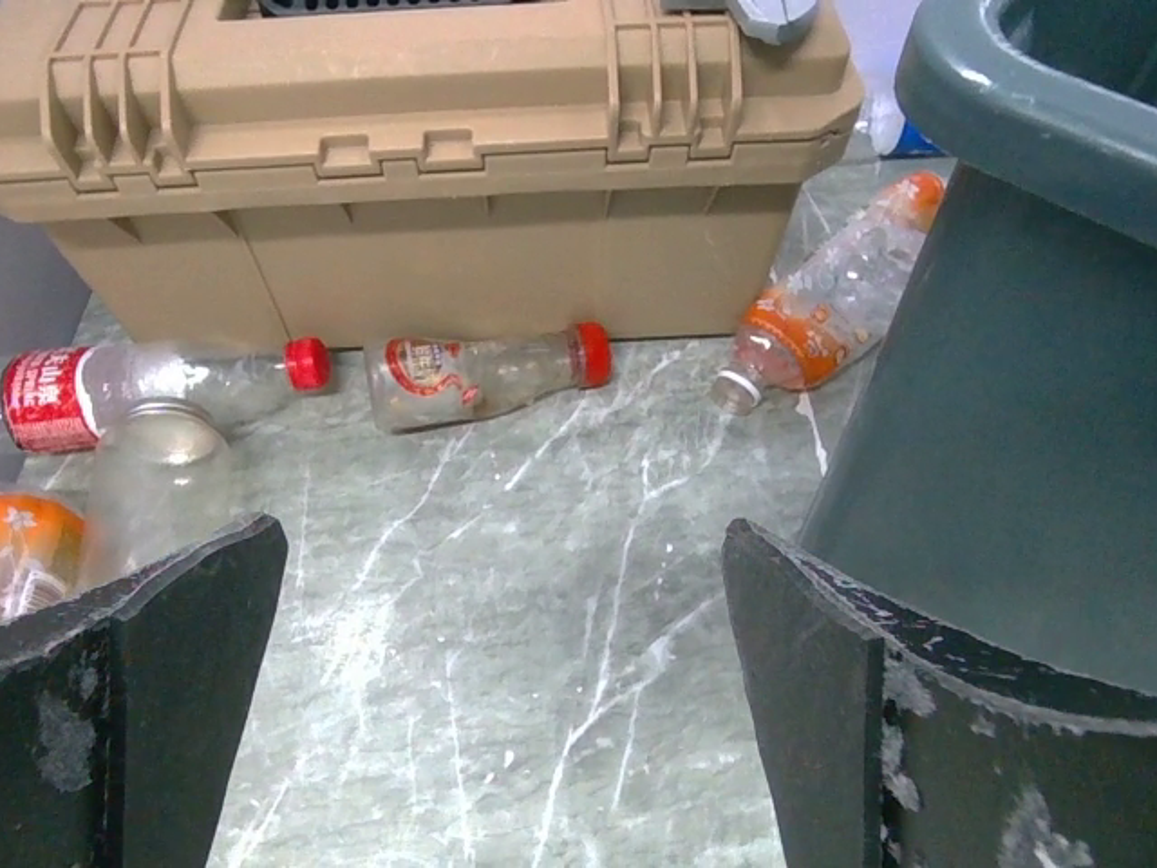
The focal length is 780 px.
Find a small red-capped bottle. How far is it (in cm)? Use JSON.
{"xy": [442, 380], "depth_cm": 45.5}
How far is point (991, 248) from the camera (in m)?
0.139
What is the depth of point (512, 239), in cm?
43.6
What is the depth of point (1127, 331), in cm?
12.8
